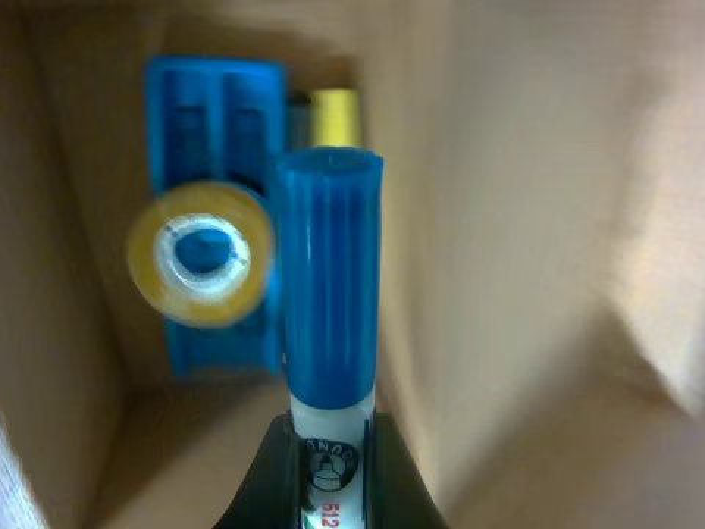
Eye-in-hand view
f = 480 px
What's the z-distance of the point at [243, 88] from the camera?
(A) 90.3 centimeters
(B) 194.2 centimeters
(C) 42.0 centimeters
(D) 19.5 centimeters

D

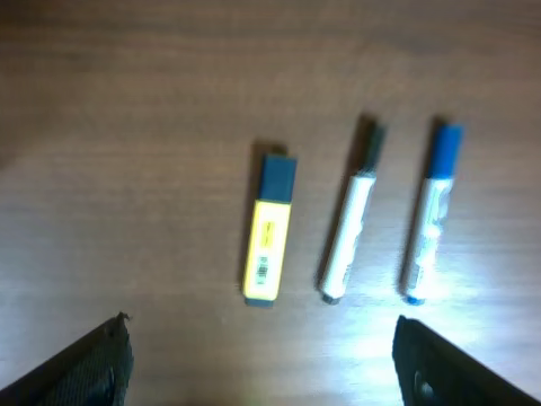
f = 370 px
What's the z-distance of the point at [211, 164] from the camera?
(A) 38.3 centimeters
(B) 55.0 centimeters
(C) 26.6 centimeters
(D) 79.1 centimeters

C

